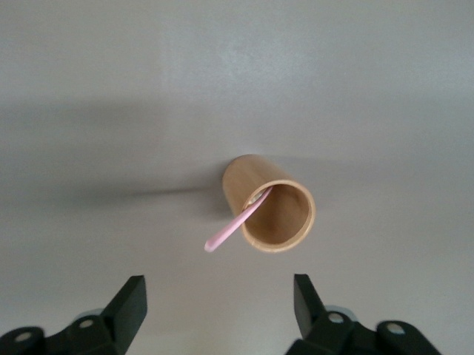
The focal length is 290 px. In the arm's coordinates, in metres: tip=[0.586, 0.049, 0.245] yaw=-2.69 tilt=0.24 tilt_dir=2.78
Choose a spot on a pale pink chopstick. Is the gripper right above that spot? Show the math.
Pale pink chopstick: pixel (234, 226)
Going straight down, the gripper lands at: (199, 173)
Offset right in the image ≈ 0.022 m
Offset up in the image ≈ -0.003 m
Image right, in the arm's axes = (cos(yaw), sin(yaw)) = (cos(-2.69), sin(-2.69)) = (-0.900, -0.436)
Image up, in the arm's axes = (-sin(yaw), cos(yaw)) = (0.436, -0.900)
Move = offset right × image right + offset up × image up = 0.022 × (-0.900, -0.436) + (-0.003) × (0.436, -0.900) = (-0.021, -0.007) m
Target = tip + move = (0.586, 0.049) + (-0.021, -0.007) = (0.565, 0.042) m
Distance to move = √((-0.021)² + (-0.007)²) = 0.022 m
Lined up (within 0.02 m)? 0.022 ≥ 0.02, so no
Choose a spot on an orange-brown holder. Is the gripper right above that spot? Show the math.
Orange-brown holder: pixel (275, 214)
Going straight down, the gripper lands at: (199, 173)
Offset right in the image ≈ 0.091 m
Offset up in the image ≈ -0.042 m
Image right, in the arm's axes = (cos(yaw), sin(yaw)) = (cos(-2.69), sin(-2.69)) = (-0.900, -0.436)
Image up, in the arm's axes = (-sin(yaw), cos(yaw)) = (0.436, -0.900)
Move = offset right × image right + offset up × image up = 0.091 × (-0.900, -0.436) + (-0.042) × (0.436, -0.900) = (-0.100, -0.002) m
Target = tip + move = (0.586, 0.049) + (-0.100, -0.002) = (0.486, 0.047) m
Distance to move = √((-0.100)² + (-0.002)²) = 0.100 m
Lined up (within 0.02 m)? 0.100 ≥ 0.02, so no
